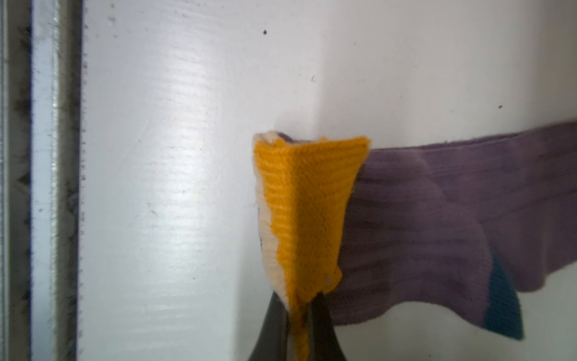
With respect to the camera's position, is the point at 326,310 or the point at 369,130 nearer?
the point at 326,310

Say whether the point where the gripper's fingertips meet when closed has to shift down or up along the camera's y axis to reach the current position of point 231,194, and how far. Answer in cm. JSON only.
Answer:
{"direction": "up", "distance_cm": 4.2}

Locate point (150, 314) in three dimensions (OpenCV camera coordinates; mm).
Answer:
(-69, 63, 98)

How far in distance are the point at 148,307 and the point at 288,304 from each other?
0.245 feet

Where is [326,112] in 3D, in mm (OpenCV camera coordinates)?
(17, -30, 104)

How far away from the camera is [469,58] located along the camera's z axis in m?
0.115

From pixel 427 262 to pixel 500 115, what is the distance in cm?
9.4

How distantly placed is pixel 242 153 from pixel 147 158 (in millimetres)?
43

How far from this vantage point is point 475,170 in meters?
0.118

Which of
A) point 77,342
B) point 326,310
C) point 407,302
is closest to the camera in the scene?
point 326,310

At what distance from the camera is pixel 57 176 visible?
8.7 cm

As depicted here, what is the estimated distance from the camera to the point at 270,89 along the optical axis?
98 millimetres

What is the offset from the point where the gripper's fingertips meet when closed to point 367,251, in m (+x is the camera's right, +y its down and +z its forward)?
(0.041, -0.012, 0.015)

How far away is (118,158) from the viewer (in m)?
0.090

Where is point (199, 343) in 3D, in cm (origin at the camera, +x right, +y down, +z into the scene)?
(-4.8, 8.0, 10.2)

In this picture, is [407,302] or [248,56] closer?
[248,56]

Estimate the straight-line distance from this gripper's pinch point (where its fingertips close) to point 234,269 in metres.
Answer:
0.030

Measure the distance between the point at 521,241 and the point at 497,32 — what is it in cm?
12.0

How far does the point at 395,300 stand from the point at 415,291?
0.52 inches

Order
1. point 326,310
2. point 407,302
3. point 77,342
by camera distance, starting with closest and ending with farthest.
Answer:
1. point 326,310
2. point 77,342
3. point 407,302

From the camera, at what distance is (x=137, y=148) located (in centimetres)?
9.1

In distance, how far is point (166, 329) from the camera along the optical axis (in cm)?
9.9

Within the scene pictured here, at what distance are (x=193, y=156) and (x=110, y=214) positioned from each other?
0.044m

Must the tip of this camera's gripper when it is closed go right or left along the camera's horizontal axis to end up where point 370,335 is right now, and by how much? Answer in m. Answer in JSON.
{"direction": "right", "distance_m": 0.045}

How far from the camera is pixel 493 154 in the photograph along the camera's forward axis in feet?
0.388

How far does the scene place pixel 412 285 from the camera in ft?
0.387
